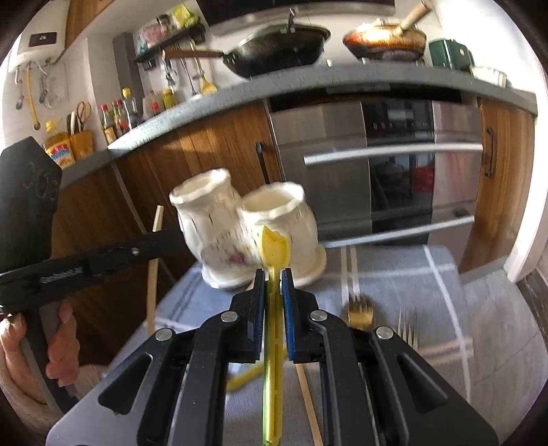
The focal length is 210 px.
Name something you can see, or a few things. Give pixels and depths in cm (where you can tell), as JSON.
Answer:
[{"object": "oven", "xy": [384, 165], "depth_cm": 42.0}, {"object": "wooden chopstick", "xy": [308, 405]}, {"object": "cloth", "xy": [428, 292], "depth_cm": 19.5}, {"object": "gold fork", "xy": [360, 312], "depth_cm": 19.2}, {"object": "silver fork", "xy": [409, 329], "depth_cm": 16.8}, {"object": "wok", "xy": [274, 48], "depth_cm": 43.1}]

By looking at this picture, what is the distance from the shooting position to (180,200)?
0.222 metres

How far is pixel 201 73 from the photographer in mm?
728

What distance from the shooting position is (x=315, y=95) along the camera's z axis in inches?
15.82

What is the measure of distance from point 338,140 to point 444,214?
382 mm

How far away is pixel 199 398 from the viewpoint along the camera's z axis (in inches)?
1.57

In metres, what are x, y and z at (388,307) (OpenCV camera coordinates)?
(0.134, 0.095, 0.202)

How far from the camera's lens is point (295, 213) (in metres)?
0.218

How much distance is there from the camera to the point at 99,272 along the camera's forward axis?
3.13 inches

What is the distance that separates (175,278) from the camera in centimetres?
69.2

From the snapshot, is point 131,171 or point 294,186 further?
point 131,171

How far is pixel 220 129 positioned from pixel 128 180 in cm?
32.9

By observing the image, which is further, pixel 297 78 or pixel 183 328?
pixel 297 78

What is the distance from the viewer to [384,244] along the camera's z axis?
0.485 metres

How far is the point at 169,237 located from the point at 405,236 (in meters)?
0.510

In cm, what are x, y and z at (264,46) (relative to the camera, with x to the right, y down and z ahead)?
(-2.1, -48.8, 42.4)

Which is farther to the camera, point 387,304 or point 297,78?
point 297,78

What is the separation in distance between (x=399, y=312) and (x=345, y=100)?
1.311 ft
